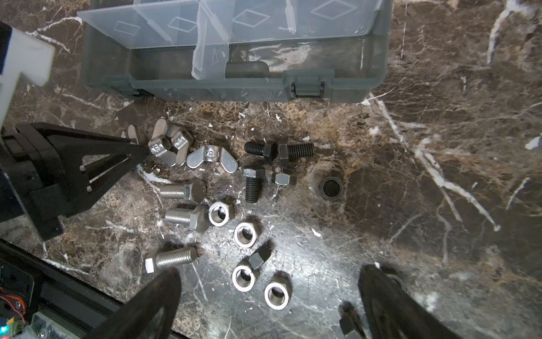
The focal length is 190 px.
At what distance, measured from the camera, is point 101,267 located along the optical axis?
0.249 m

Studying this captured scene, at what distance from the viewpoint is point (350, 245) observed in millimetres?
177

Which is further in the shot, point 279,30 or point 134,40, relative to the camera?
point 134,40

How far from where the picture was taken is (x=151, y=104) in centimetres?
24.2

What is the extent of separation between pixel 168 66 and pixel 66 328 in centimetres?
35.1

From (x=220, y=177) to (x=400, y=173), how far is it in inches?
7.01

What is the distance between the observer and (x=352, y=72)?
0.183 metres

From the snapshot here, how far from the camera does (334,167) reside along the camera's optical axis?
0.184 metres

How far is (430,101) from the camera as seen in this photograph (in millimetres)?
167

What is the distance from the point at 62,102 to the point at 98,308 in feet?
0.905

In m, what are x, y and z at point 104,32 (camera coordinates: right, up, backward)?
(-0.188, 0.144, -0.216)

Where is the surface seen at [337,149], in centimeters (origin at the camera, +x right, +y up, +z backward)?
(6.5, 1.7, -18.4)

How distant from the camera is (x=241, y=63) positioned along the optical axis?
0.212 meters

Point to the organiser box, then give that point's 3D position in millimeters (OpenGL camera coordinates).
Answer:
(235, 88), at (-30, 64, -164)

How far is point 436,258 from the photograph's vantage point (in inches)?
6.30

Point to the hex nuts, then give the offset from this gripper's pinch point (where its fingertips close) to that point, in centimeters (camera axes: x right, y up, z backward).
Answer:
[246, 233], offset (-2.6, -1.4, -10.7)

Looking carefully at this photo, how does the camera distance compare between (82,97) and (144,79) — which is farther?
(82,97)

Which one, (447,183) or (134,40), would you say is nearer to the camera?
(447,183)

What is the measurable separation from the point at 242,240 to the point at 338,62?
0.625 ft
